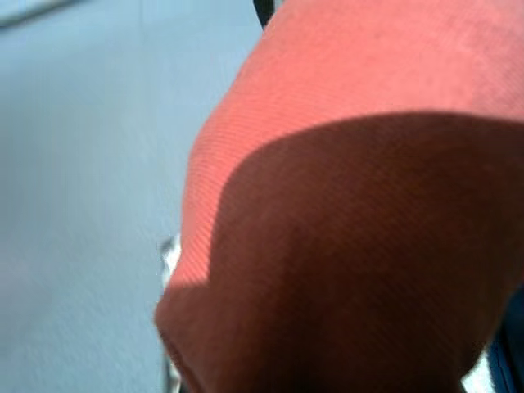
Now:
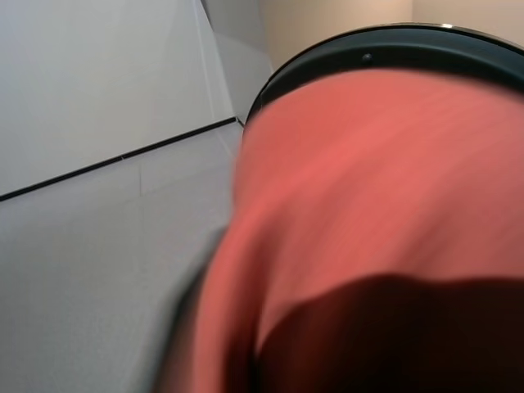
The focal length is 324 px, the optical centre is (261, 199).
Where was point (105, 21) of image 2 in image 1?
out of view
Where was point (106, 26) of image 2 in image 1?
out of view
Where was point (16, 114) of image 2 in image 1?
out of view
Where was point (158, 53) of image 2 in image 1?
out of view
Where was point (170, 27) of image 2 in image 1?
out of view
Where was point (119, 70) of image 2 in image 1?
out of view
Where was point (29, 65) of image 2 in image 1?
out of view
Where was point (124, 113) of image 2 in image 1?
out of view
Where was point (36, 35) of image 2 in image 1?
out of view
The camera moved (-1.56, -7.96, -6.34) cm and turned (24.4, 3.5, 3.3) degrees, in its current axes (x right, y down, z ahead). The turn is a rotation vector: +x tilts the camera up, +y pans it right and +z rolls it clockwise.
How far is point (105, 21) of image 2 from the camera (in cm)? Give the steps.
Match in image 1: out of view, so can't triangulate
Depth by eye ≈ 122.8 cm
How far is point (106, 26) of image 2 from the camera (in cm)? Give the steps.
Match in image 1: out of view, so can't triangulate
Depth by eye ≈ 123.8 cm
